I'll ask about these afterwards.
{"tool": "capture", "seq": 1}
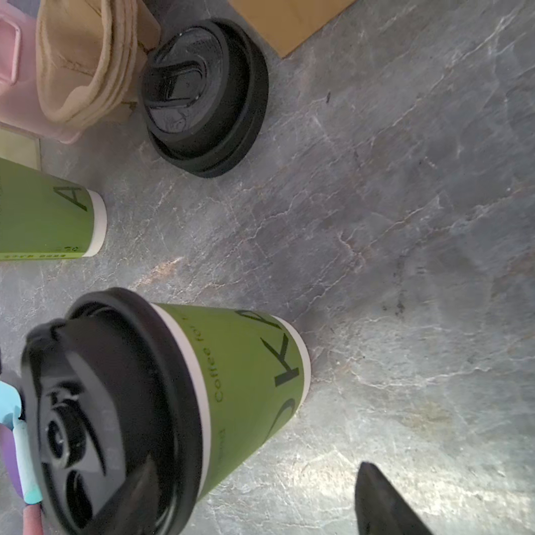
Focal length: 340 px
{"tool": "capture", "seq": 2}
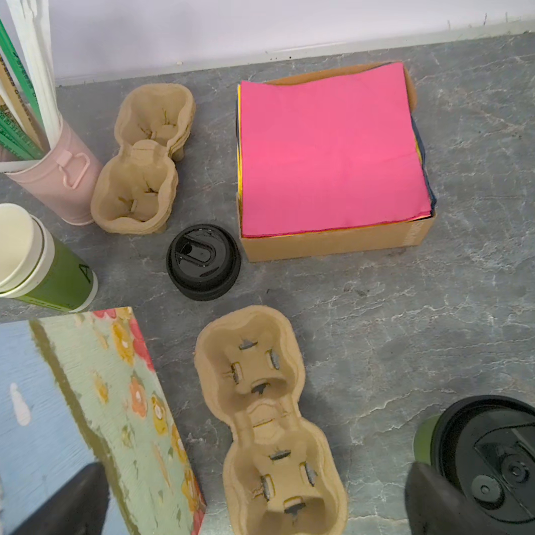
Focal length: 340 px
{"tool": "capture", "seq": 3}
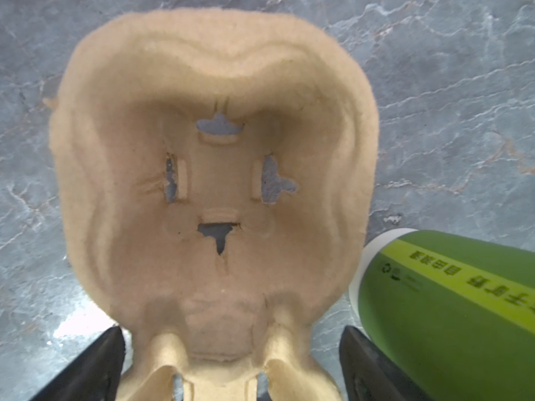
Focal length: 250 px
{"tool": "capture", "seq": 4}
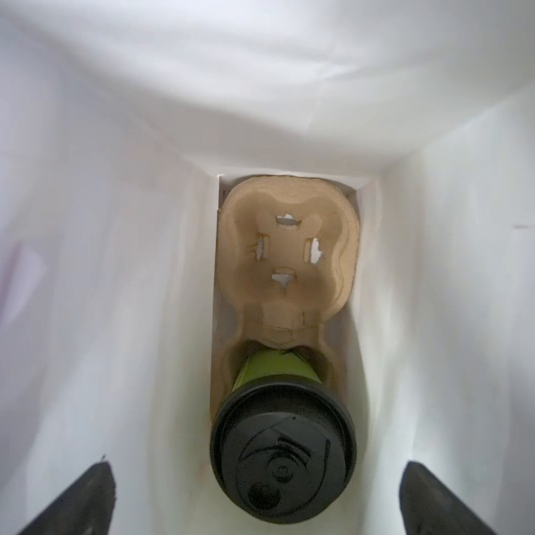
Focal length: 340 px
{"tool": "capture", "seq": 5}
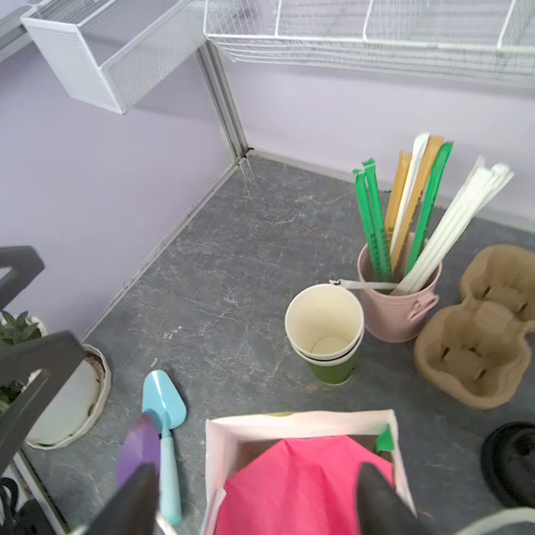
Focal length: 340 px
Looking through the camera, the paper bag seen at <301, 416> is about 0.203 m away.
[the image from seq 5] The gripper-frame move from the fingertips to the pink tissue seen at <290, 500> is 0.023 m right, 0.113 m down and 0.068 m forward.
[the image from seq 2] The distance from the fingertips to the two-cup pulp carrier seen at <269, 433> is 0.241 m.
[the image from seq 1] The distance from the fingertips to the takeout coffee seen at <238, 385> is 0.036 m.
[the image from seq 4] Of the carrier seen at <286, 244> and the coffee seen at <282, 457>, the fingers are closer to the coffee.
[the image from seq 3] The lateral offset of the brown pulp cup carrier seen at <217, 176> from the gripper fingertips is 0.005 m left.
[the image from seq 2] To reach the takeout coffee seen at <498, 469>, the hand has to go right.
